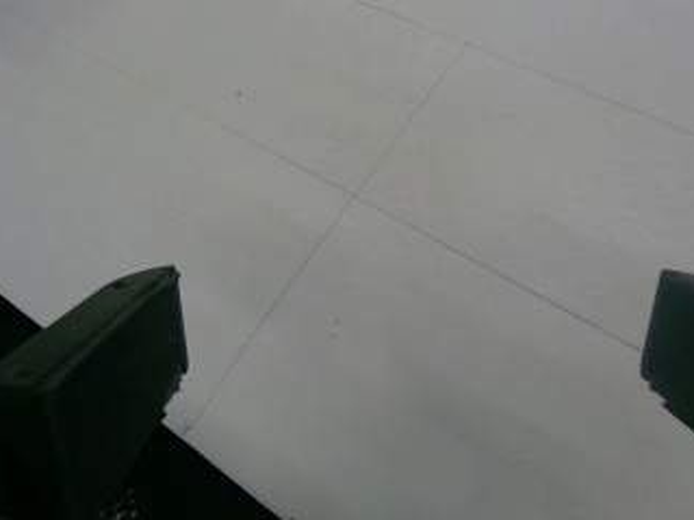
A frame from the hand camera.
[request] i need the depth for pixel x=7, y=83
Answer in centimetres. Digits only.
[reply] 23.9
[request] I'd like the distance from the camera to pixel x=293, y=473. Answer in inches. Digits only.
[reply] 6.2
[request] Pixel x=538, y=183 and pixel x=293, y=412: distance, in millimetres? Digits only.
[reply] 128
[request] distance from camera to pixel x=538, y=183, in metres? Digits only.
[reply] 0.184
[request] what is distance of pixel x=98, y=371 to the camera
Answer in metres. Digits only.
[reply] 0.066
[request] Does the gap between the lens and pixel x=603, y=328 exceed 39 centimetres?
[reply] no
